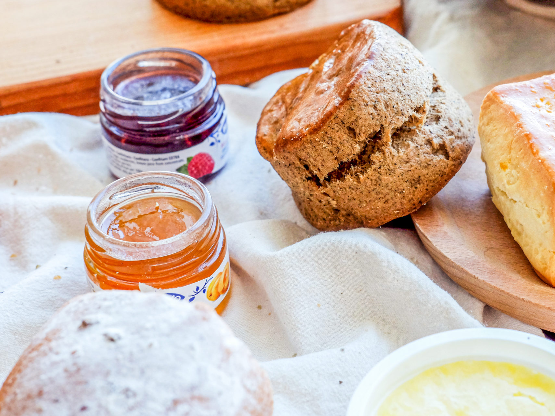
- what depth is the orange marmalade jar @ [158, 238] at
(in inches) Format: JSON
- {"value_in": 12.9}
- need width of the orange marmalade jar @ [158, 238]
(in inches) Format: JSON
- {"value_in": 1.9}
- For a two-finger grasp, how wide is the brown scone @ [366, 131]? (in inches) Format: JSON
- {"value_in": 2.4}
